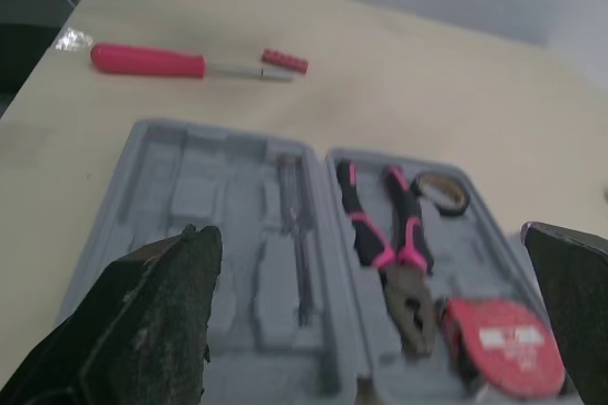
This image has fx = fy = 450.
What depth does the camera see the pink screwdriver handle @ (111, 57) at? -> ~34.3 centimetres
In this image, is the pink screwdriver handle @ (111, 57) narrower than 5 centimetres? Answer yes or no. -> yes
